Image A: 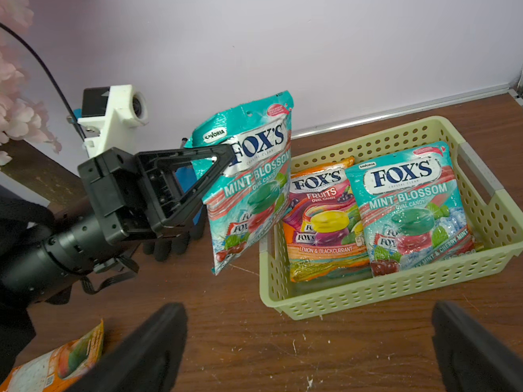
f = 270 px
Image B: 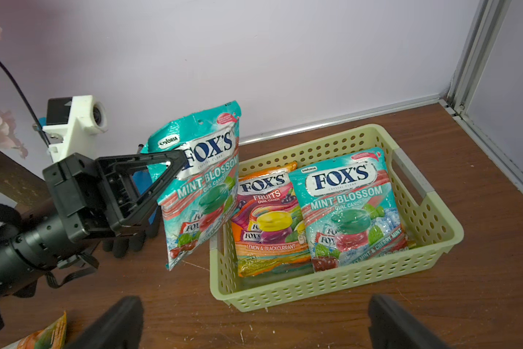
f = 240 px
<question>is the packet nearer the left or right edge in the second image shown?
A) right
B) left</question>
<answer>A</answer>
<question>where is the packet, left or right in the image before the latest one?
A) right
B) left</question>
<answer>A</answer>
